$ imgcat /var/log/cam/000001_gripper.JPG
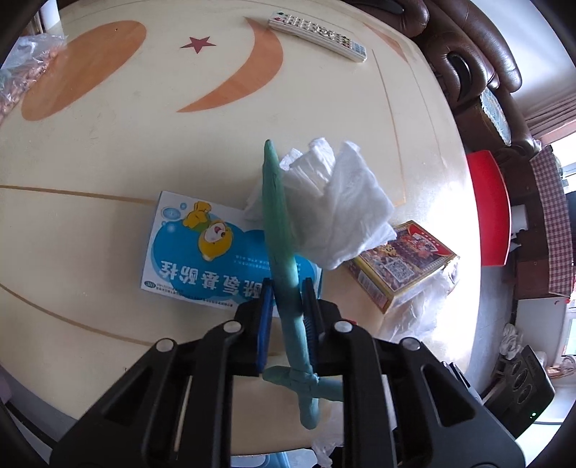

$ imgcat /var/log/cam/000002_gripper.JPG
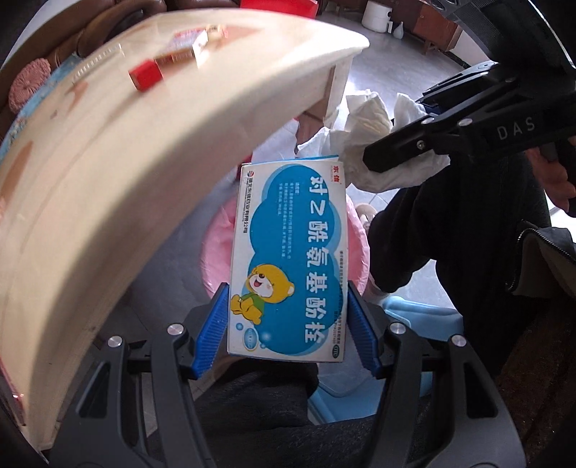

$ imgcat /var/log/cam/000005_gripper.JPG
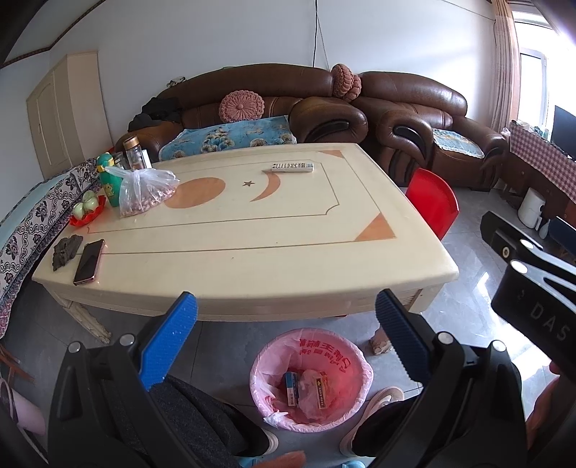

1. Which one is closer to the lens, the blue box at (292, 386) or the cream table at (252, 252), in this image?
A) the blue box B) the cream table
B
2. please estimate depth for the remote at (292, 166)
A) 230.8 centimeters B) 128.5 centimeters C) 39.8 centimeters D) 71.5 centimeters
D
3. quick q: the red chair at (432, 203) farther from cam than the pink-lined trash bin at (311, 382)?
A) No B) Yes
B
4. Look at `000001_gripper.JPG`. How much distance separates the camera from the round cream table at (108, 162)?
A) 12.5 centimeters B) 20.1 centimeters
A
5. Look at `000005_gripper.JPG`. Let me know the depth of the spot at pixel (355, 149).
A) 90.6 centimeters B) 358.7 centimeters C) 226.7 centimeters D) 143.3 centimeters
A
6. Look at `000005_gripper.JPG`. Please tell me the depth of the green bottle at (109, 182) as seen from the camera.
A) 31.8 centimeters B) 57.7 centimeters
B
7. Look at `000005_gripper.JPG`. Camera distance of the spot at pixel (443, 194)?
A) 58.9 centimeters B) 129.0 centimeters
A
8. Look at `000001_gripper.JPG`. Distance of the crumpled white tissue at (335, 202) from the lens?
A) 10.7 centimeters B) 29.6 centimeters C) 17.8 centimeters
A
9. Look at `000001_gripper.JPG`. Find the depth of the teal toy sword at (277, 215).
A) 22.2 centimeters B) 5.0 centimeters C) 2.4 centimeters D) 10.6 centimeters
D
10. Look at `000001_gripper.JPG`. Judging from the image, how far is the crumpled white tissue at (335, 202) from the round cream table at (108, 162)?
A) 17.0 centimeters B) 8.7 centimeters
A
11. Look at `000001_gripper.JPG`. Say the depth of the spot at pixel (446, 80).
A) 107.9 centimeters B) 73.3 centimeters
B
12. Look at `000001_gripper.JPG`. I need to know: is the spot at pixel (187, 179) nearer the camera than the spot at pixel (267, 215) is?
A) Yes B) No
B
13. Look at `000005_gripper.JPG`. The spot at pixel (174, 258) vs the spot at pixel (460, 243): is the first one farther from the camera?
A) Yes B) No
B
